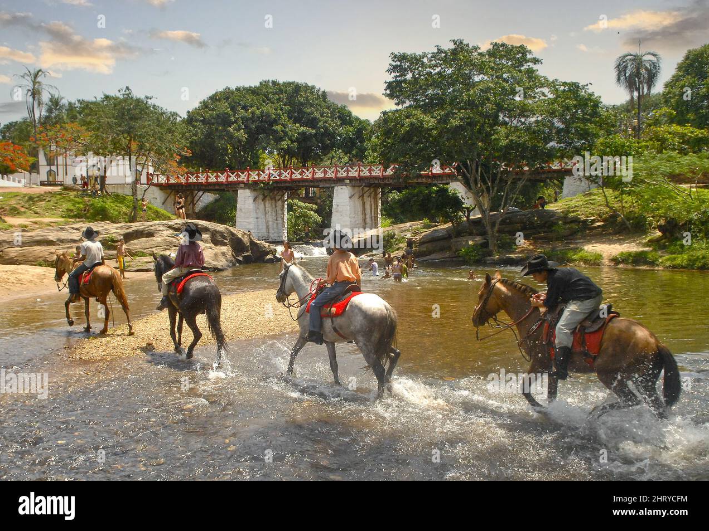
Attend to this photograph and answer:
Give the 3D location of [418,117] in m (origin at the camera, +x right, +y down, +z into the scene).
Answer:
(4.13, -9.62, 32.20)

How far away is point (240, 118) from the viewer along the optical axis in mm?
57495

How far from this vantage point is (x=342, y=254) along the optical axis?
348 inches

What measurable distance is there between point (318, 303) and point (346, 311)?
1.96 feet

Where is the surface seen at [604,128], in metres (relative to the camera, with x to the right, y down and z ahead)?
(16.82, -9.20, 33.45)

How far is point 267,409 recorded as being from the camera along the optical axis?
25.7 feet

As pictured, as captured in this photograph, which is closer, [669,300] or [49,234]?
[669,300]

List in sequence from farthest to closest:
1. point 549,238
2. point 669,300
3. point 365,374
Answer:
point 549,238, point 669,300, point 365,374

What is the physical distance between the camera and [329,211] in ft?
222

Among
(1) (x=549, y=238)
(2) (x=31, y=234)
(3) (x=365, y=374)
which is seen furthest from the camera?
(1) (x=549, y=238)

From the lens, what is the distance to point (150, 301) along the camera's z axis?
18354 mm

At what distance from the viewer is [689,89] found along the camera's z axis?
45.0 m

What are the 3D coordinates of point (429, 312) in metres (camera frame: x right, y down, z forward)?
(2.48, 1.55, 16.48)

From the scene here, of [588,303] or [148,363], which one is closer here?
[588,303]

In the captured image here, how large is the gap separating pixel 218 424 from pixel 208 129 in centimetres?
5501

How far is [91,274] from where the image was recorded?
12.5 meters

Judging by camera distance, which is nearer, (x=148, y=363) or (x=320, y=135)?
(x=148, y=363)

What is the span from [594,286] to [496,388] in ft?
9.49

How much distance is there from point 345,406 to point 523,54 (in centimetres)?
3317

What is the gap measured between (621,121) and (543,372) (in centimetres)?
7667

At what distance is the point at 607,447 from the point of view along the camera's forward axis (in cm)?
624

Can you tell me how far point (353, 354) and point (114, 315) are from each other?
8.83 metres

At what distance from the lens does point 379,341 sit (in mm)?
8243
